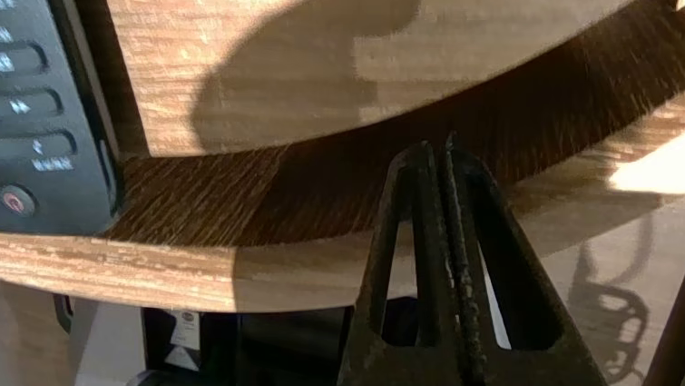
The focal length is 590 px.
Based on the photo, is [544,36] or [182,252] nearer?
[544,36]

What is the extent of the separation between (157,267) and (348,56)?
6.4 centimetres

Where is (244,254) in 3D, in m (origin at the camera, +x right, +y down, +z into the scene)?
(-0.021, 0.013, 0.126)

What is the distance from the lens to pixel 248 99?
0.395 feet

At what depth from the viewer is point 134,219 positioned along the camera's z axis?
5.18 inches

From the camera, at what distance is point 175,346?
2.404ft

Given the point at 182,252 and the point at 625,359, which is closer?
the point at 182,252

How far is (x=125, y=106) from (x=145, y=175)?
0.017 metres

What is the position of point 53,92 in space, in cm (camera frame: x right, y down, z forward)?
(-5.5, -1.9, 11.3)

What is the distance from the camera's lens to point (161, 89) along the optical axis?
12.5 centimetres

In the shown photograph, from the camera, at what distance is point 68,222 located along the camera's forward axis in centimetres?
12.8

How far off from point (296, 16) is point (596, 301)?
82.2 cm

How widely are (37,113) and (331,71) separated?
0.190 feet

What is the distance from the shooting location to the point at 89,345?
28.49 inches

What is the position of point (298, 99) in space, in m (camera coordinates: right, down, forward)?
(-0.009, -0.019, 0.118)

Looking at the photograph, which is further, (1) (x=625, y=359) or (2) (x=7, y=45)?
(1) (x=625, y=359)

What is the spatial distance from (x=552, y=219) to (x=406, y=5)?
0.164ft

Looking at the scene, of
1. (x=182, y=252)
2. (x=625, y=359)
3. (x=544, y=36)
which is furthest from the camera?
(x=625, y=359)

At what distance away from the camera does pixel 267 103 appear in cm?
12.0

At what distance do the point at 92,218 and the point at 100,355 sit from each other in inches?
26.46

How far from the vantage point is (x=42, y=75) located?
0.112 meters

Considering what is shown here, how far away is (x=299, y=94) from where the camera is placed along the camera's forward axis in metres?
0.117

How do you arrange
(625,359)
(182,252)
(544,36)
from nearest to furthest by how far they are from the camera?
1. (544,36)
2. (182,252)
3. (625,359)
